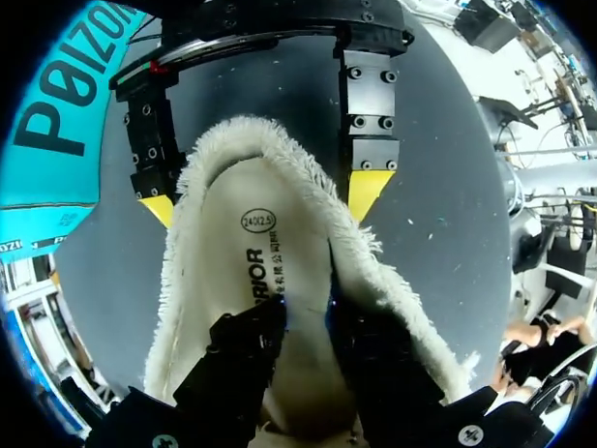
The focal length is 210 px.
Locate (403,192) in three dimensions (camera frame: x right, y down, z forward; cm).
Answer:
(6.4, -2.0, 11.2)

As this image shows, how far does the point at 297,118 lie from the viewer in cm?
11.2

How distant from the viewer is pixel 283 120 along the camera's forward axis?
0.370 ft

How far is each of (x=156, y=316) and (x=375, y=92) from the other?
0.210 metres

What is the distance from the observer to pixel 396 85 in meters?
0.107

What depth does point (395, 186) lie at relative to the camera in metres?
0.112

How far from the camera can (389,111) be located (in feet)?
0.223

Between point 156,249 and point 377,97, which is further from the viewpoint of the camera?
point 156,249

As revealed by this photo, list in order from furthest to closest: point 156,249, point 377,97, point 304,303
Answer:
point 156,249 > point 304,303 > point 377,97

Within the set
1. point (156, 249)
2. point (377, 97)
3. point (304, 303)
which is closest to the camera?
point (377, 97)

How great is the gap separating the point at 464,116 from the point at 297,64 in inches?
5.31

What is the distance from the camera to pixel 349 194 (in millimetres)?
85

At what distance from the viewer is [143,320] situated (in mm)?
131

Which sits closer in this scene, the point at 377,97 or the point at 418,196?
the point at 377,97

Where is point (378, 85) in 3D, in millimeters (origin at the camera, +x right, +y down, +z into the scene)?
(31, -56, 64)

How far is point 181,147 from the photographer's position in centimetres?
11.7

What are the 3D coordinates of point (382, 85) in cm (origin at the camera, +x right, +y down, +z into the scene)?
(3.3, -5.6, 6.3)

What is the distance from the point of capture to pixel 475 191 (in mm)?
108

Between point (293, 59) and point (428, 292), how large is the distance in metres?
0.188

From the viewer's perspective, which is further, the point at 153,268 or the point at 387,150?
the point at 153,268

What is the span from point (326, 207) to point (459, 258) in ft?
0.365

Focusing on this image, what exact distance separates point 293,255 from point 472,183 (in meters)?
0.138
